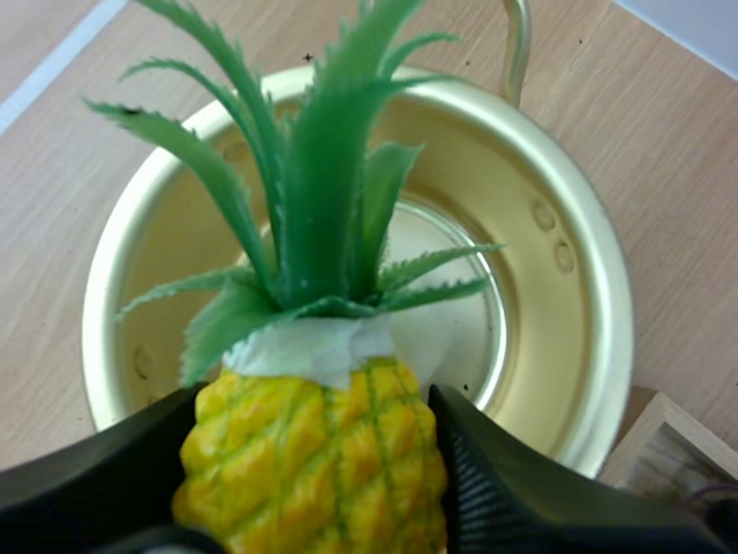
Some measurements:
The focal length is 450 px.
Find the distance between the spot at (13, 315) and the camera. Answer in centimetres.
About 21.7 cm
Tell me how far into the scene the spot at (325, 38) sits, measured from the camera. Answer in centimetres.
About 22.7 cm
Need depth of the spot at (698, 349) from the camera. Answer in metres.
About 0.193 m
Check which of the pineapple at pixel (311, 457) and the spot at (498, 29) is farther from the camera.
The spot at (498, 29)
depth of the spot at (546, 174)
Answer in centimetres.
About 13.4 cm
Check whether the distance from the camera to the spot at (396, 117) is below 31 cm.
Yes
